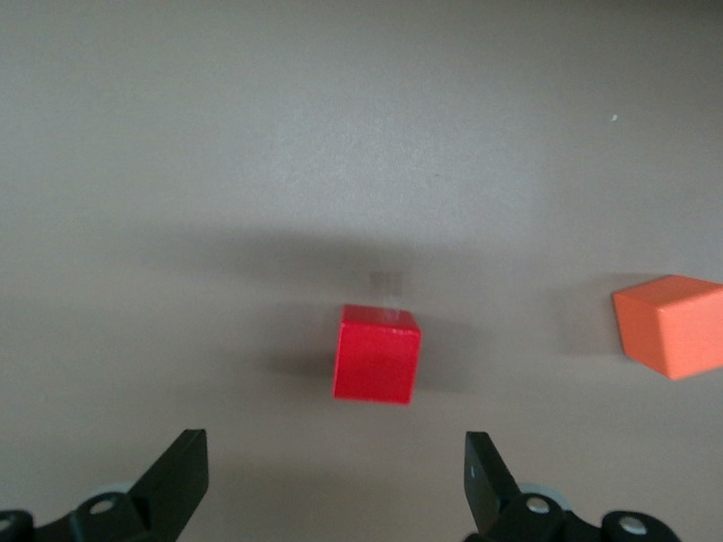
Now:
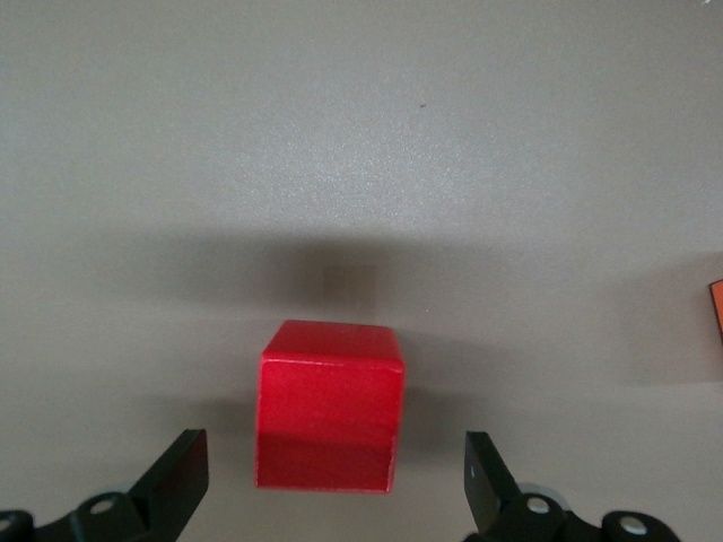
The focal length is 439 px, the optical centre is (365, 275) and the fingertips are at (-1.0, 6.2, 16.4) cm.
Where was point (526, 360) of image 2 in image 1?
[494, 335]
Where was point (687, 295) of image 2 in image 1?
[597, 299]
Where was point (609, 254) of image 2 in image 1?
[549, 270]
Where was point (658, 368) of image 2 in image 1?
[577, 345]
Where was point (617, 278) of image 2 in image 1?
[553, 286]
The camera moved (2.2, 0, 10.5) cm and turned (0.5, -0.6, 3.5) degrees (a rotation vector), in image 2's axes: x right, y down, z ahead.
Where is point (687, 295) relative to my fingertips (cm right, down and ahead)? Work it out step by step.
Same point in image 1: (597, 299)
Lens distortion: small
Without the rotation = (597, 299) rotated by (-0.5, 0.6, -3.5) degrees = (604, 289)
Shift in x = 604 - 687 = -83 px
Pixels from centre = 604 - 365 = 239 px
Depth = (focal length * move right - pixels from centre * move ahead) / shift = (439 * 2.2 - 239 * 10.5) / (-83) = (965.8 - 2509.5) / (-83) = -1543.7 / (-83) = 18.6 cm
Right of the camera: about 13.8 cm
Down from the camera: about 0.8 cm
Offset = (right, down, depth) - fingertips = (13.8, 0.8, 18.6) - (-1.0, 6.2, 16.4) = (14.8, -5.4, 2.2) cm
Between the fingers? no
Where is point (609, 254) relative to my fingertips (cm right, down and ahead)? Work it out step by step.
Same point in image 1: (549, 270)
Lens distortion: small
Without the rotation = (549, 270) rotated by (-0.5, 0.6, -3.5) degrees = (554, 262)
Shift in x = 554 - 609 = -55 px
Pixels from centre = 554 - 365 = 189 px
Depth = (focal length * move right - pixels from centre * move ahead) / shift = (439 * 2.2 - 189 * 10.5) / (-55) = (965.8 - 1984.5) / (-55) = -1018.7 / (-55) = 18.5 cm
Right of the camera = (x - centre x) * depth / focal length = (609 - 365) * 18.5 / 439 = 10.3 cm
Down from the camera = (y - centre y) * depth / focal length = (254 - 275) * 18.5 / 439 = -0.9 cm
Offset = (right, down, depth) - fingertips = (10.3, -0.9, 18.5) - (-1.0, 6.2, 16.4) = (11.3, -7.1, 2.1) cm
Between the fingers? no
